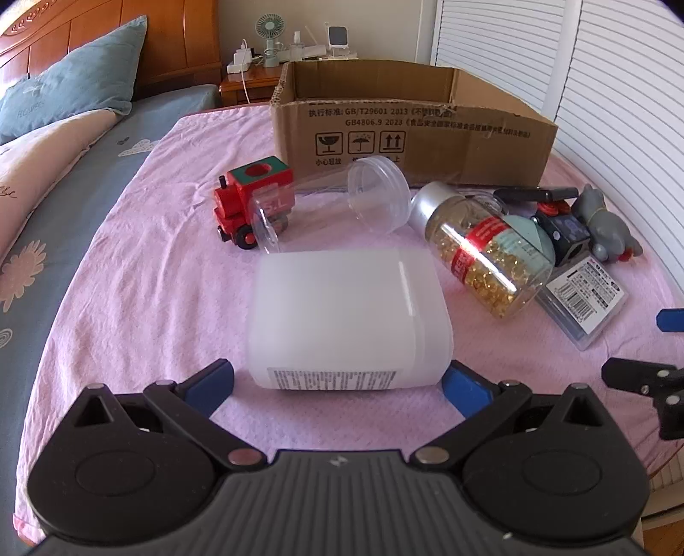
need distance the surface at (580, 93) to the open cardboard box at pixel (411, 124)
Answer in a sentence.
Between the surface at (580, 93) and the open cardboard box at pixel (411, 124), the distance is 21.4 in.

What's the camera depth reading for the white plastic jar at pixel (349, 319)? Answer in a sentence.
Relative to the camera, the white plastic jar at pixel (349, 319) sits at a depth of 4.7 in.

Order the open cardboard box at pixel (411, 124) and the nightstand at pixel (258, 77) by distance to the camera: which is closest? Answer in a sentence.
Out of the open cardboard box at pixel (411, 124) and the nightstand at pixel (258, 77), closest to the camera is the open cardboard box.

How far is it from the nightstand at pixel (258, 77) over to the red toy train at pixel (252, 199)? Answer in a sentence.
The actual distance between the nightstand at pixel (258, 77) and the red toy train at pixel (252, 199) is close to 33.5 in.

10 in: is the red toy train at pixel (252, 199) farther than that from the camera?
Nope.

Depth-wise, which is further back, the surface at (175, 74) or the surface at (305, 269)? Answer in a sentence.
In this photo, of the surface at (175, 74) and the surface at (305, 269), the more distant one is the surface at (175, 74).

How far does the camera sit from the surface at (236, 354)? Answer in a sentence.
The picture puts the surface at (236, 354) at a depth of 6.1 in.

